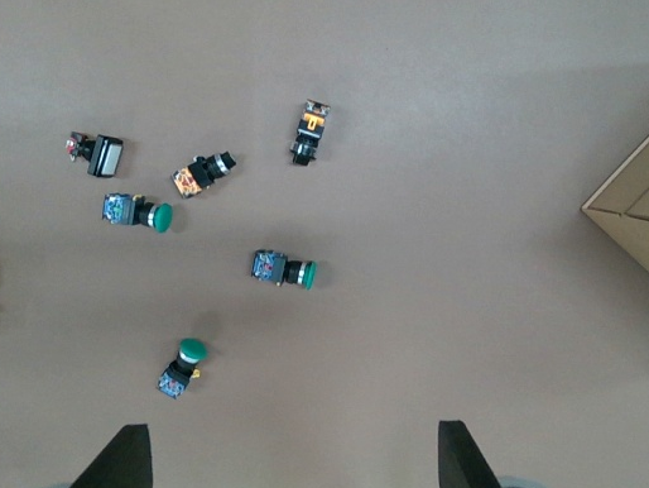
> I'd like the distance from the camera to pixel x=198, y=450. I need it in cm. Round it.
70 cm.
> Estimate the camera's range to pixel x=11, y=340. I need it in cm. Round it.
67 cm.
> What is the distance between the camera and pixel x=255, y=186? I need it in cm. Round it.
63 cm.
